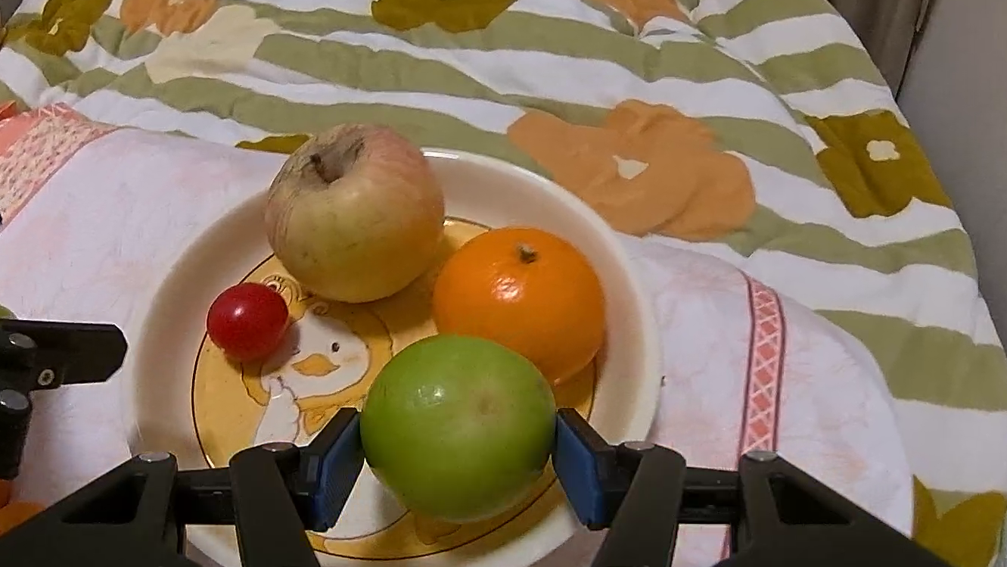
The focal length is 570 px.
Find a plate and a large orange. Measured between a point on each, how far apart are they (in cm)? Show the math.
Plate: pixel (194, 406), depth ≈ 20.7 cm
Large orange: pixel (514, 287), depth ≈ 18.3 cm
Offset across the image ≈ 13.3 cm
Depth offset = 20.7 - 18.3 = 2.4 cm
Straight-line distance = √(offset across the image² + depth offset²) = √(13.3² + 2.4²) = 13.5 cm
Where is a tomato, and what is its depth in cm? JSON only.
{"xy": [249, 317], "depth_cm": 20.9}
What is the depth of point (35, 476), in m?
0.190
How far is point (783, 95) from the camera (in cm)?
71.8
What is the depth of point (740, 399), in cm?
20.7
